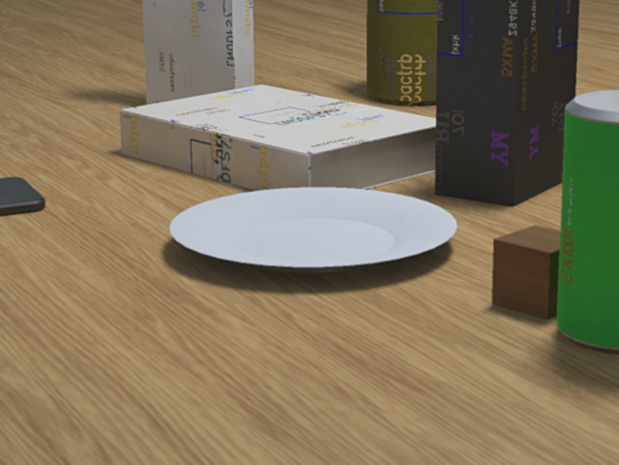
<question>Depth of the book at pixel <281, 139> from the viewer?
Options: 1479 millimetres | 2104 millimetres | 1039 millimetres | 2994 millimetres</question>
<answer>1039 millimetres</answer>
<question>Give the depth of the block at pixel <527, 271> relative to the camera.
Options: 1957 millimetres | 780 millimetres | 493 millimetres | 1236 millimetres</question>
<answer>780 millimetres</answer>
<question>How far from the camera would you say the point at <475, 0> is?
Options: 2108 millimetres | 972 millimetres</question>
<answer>972 millimetres</answer>
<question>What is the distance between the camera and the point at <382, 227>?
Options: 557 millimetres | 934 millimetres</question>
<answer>934 millimetres</answer>
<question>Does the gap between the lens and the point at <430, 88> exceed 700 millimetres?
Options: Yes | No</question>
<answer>Yes</answer>
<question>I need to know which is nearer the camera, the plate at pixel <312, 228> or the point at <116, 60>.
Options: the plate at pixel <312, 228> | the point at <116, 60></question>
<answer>the plate at pixel <312, 228></answer>
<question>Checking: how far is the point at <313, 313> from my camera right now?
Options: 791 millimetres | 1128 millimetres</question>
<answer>791 millimetres</answer>
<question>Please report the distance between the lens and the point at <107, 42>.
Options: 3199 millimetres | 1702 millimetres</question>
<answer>1702 millimetres</answer>
